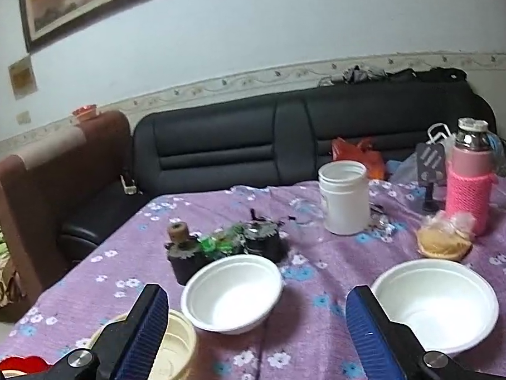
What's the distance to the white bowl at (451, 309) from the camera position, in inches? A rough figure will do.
roughly 14 in
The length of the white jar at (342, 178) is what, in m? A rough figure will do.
roughly 0.13 m
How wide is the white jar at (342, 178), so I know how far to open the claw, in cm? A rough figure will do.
roughly 8 cm
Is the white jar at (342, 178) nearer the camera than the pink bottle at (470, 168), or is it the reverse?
the pink bottle
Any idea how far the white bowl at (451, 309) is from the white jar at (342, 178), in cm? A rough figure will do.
roughly 28 cm
